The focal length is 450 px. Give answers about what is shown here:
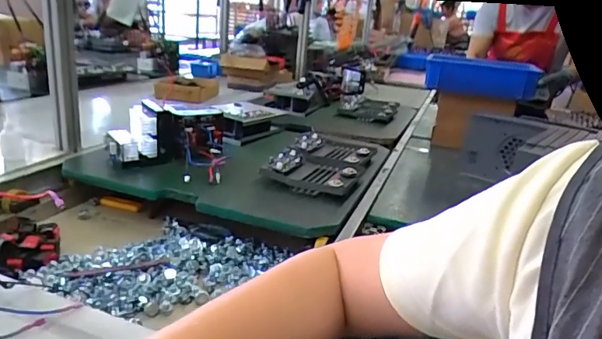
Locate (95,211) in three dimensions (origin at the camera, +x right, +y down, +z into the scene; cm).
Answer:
(-40.7, 8.4, 89.3)

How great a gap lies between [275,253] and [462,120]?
0.76m

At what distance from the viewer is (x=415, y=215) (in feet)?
2.95

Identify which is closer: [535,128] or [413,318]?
[413,318]

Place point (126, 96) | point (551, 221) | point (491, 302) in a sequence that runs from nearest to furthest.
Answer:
point (551, 221) < point (491, 302) < point (126, 96)

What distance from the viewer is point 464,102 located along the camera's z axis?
1275 millimetres

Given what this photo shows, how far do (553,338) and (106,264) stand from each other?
0.66 m

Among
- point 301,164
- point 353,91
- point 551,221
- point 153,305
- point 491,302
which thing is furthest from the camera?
point 353,91

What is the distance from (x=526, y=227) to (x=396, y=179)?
2.585 ft

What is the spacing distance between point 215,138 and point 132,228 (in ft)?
0.89

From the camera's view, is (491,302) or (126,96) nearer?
(491,302)

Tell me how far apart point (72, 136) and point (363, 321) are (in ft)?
2.60

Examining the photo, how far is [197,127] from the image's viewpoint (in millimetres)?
1004

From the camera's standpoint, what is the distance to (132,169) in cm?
92.1

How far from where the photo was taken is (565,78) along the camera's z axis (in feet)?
4.84

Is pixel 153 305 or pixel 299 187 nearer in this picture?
pixel 153 305

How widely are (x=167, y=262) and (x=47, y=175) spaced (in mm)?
377

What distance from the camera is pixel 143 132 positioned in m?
0.94

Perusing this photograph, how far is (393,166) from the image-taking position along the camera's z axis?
1.12 m

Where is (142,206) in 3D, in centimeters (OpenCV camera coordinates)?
(-31.9, 7.5, 91.1)

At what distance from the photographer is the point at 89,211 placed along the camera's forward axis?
892mm

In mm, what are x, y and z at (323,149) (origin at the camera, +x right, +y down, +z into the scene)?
(55, -49, 1116)

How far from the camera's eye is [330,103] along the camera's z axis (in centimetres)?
179.6
